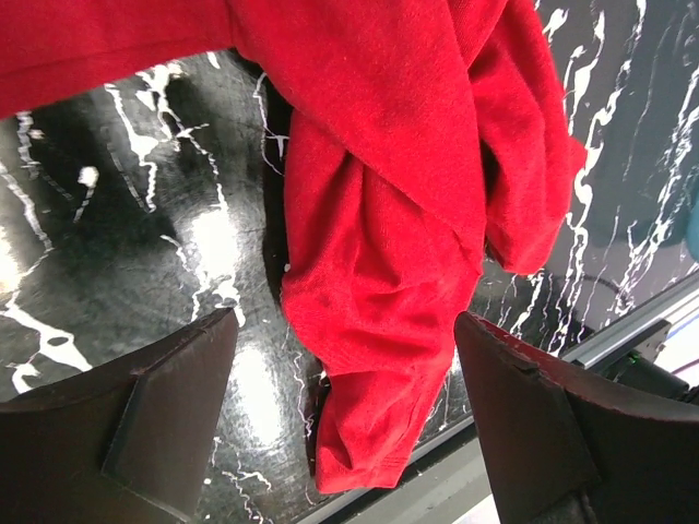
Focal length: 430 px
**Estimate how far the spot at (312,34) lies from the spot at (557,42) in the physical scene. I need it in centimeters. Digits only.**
16.9

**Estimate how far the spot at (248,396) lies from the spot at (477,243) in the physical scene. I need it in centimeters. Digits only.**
14.4

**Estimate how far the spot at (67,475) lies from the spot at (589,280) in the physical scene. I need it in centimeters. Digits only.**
40.4

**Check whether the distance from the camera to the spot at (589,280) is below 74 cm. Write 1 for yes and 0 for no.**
1

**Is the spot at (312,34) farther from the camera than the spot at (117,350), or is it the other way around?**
spot at (117,350)

